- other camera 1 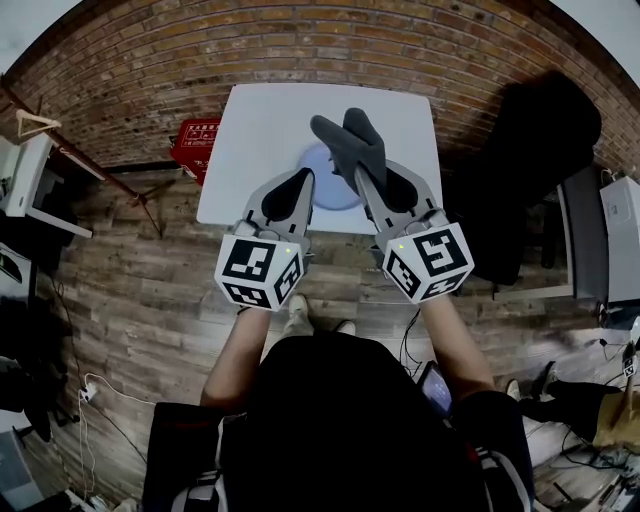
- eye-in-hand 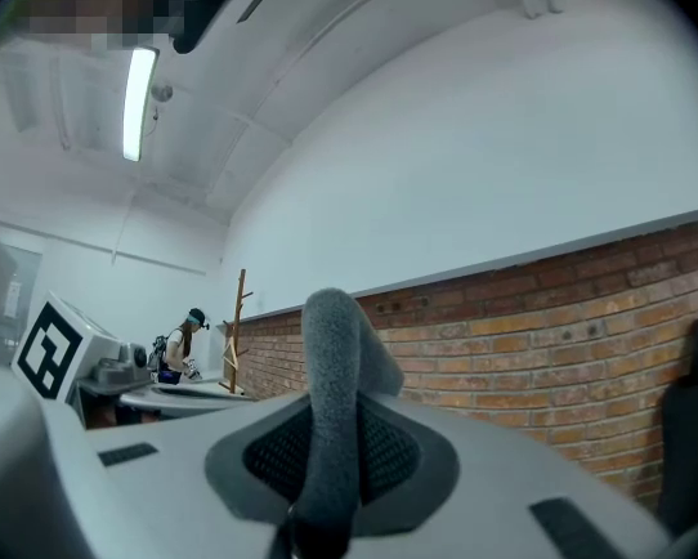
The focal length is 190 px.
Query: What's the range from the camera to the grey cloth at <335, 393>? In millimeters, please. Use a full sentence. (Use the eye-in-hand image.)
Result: The z-distance from the camera to the grey cloth at <335, 393> is 86 mm.
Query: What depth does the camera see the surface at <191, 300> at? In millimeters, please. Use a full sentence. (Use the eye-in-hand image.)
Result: The camera sees the surface at <191, 300> at a depth of 2078 mm.
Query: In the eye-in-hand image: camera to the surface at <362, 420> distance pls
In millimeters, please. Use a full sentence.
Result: Measured from the camera, the surface at <362, 420> is 85 mm away.
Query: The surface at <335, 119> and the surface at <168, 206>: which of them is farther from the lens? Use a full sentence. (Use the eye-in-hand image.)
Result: Of the surface at <335, 119> and the surface at <168, 206>, the one with the larger depth is the surface at <168, 206>.
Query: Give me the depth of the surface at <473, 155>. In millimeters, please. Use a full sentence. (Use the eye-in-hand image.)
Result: The z-distance from the camera to the surface at <473, 155> is 555 mm.
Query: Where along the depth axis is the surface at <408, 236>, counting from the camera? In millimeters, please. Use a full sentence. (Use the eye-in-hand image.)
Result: The camera is separated from the surface at <408, 236> by 661 mm.
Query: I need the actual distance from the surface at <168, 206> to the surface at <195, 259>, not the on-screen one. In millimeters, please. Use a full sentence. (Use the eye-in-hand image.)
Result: The actual distance between the surface at <168, 206> and the surface at <195, 259> is close to 920 mm.
